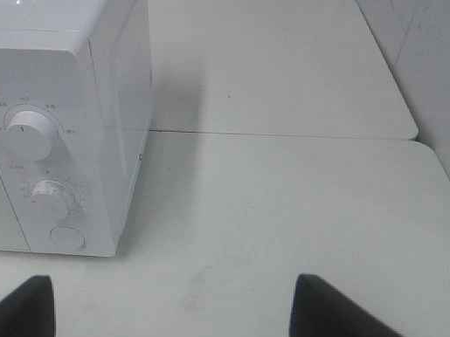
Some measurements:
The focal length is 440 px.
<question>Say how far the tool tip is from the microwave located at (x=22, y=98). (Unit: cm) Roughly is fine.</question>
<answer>The fingertips are 26 cm from the microwave located at (x=22, y=98).</answer>
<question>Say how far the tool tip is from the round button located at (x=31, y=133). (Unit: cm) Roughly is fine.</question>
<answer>The fingertips are 25 cm from the round button located at (x=31, y=133).</answer>
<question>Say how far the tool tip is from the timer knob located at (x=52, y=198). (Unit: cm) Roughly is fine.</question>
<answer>The fingertips are 28 cm from the timer knob located at (x=52, y=198).</answer>
